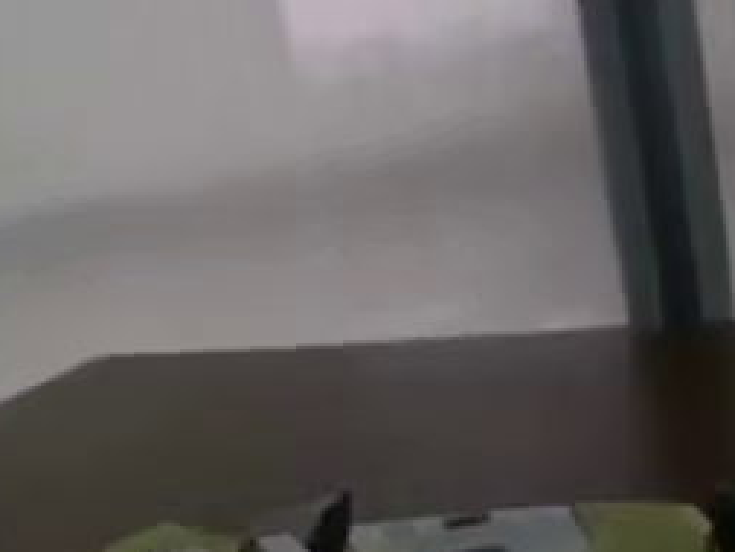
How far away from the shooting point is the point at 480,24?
2.850ft

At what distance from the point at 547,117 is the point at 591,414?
0.406m

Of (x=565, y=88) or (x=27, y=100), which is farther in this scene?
(x=27, y=100)

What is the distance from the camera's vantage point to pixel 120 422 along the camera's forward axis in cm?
73.5

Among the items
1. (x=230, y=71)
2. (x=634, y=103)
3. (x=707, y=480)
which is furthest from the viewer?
(x=230, y=71)

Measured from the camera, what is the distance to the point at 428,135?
921mm

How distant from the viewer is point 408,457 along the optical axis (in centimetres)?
53.1

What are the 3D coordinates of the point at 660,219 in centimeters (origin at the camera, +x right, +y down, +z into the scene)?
(26.4, -5.1, 83.3)

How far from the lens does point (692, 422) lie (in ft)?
1.581

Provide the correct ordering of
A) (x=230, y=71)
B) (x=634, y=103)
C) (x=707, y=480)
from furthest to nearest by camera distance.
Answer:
1. (x=230, y=71)
2. (x=634, y=103)
3. (x=707, y=480)

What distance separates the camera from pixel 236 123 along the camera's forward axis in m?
1.009

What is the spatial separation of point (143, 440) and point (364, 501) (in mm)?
244

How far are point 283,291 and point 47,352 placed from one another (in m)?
0.343

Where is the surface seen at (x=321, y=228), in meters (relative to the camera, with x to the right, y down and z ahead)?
(-0.044, -0.049, 1.000)

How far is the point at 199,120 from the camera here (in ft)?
3.367

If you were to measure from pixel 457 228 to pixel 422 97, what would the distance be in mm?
130

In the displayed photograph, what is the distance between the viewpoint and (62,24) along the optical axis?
106.4 cm

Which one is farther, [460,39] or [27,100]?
[27,100]

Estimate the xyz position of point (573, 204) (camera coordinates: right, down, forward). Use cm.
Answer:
(19.3, -6.6, 87.5)

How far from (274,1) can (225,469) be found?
52.6 cm

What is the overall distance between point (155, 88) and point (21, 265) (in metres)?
0.301

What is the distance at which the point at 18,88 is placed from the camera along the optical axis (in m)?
1.114

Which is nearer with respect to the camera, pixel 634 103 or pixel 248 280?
pixel 634 103
